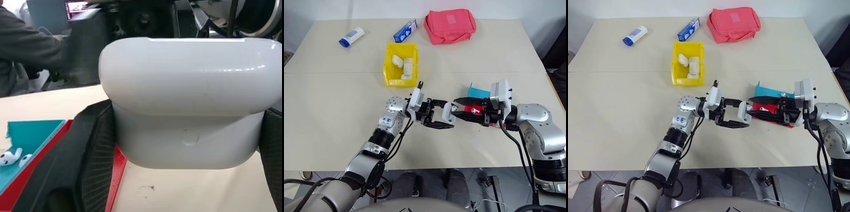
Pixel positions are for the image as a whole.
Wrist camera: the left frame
Please work out how wide the open white case @ column 194, row 106 is. Report lengths in metres. -> Around 0.047 meters.
